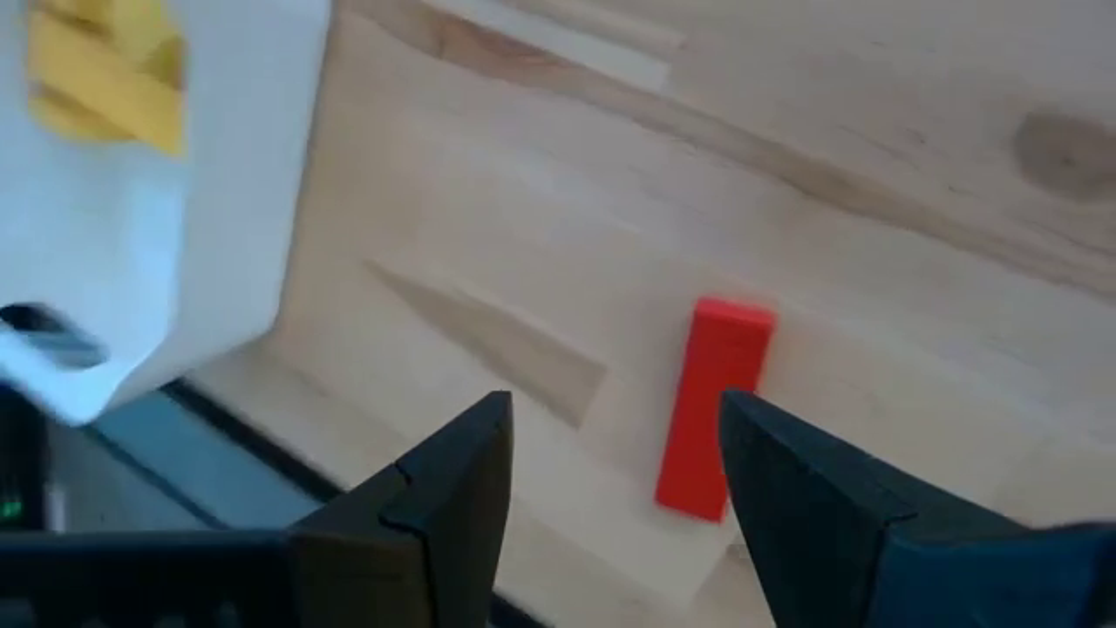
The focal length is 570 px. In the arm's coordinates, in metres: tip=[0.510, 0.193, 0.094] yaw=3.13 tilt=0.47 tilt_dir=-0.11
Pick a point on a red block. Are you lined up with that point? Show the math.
Red block: at (729, 328)
Where the gripper would land: (721, 300)
Offset right in the image ≈ 0.004 m
Offset up in the image ≈ -0.007 m
Image right, in the arm's axes = (cos(yaw), sin(yaw)) = (cos(3.13), sin(3.13)) = (-1.000, 0.012)
Image up, in the arm's axes = (-sin(yaw), cos(yaw)) = (-0.012, -1.000)
Move = offset right × image right + offset up × image up = 0.004 × (-1.000, 0.012) + (-0.007) × (-0.012, -1.000) = (-0.004, 0.007) m
Goal = tip + move = (0.510, 0.193) + (-0.004, 0.007) = (0.506, 0.200) m
Length of the move = √((-0.004)² + 0.007²) = 0.008 m
Lined up (within 0.02 m)? 0.008 < 0.02, so yes
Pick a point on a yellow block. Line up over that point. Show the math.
Yellow block: at (79, 67)
Where the gripper would land: (721, 300)
Offset right in the image ≈ -0.264 m
Offset up in the image ≈ 0.076 m
Image right, in the arm's axes = (cos(yaw), sin(yaw)) = (cos(3.13), sin(3.13)) = (-1.000, 0.012)
Image up, in the arm's axes = (-sin(yaw), cos(yaw)) = (-0.012, -1.000)
Move = offset right × image right + offset up × image up = -0.264 × (-1.000, 0.012) + 0.076 × (-0.012, -1.000) = (0.263, -0.079) m
Goal = tip + move = (0.510, 0.193) + (0.263, -0.079) = (0.773, 0.114) m
Length of the move = √(0.263² + (-0.079)²) = 0.275 m
Lined up already (within 0.02 m)? 0.275 ≥ 0.02, so no
